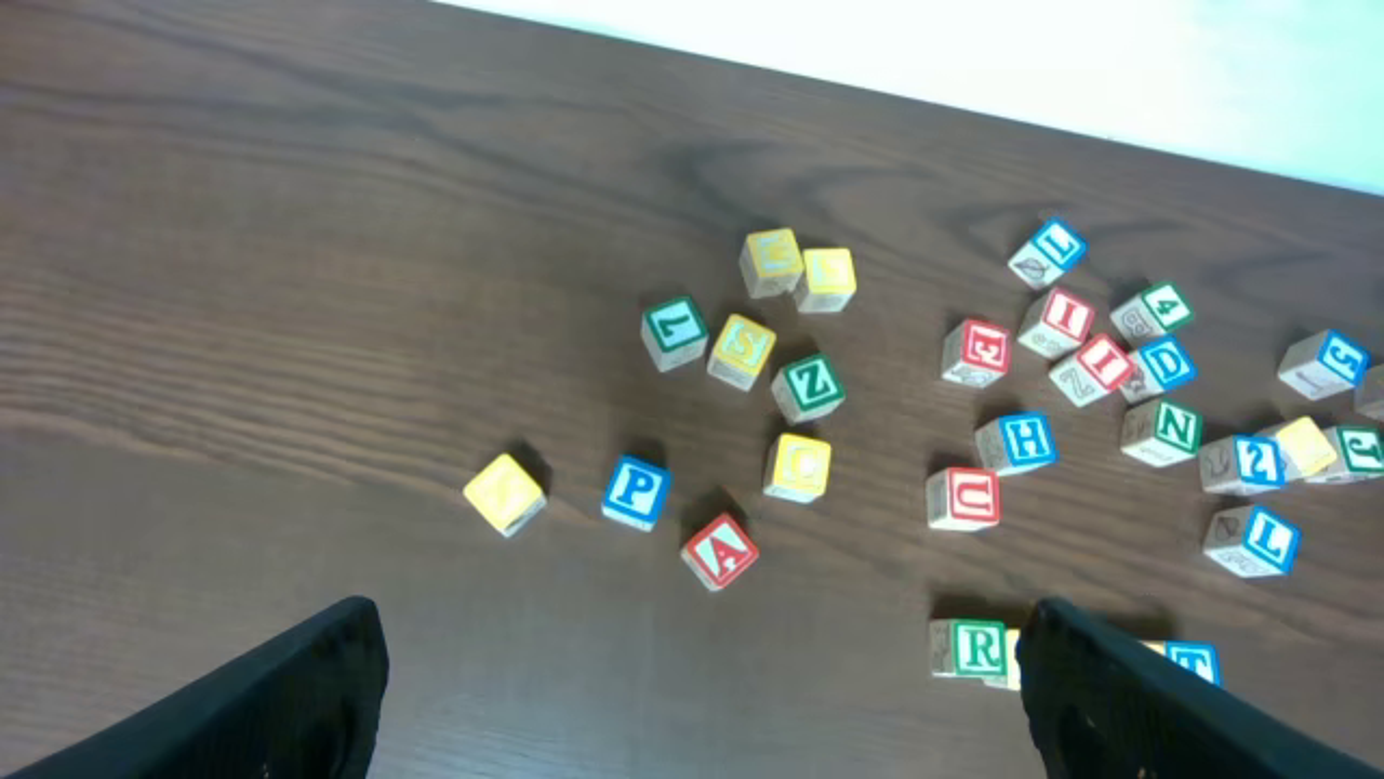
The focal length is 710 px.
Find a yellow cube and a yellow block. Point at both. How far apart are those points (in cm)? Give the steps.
Yellow cube: at (507, 496), depth ≈ 36.8 cm
Yellow block: at (1305, 444), depth ≈ 43.1 cm
Difference across the image ≈ 47.8 cm
Depth difference = 43.1 - 36.8 = 6.3 cm
Total distance = √(difference across the image² + depth difference²) = √(47.8² + 6.3²) = 48.2 cm
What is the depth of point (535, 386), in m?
0.421
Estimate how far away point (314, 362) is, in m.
0.411
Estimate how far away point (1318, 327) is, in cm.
49.9
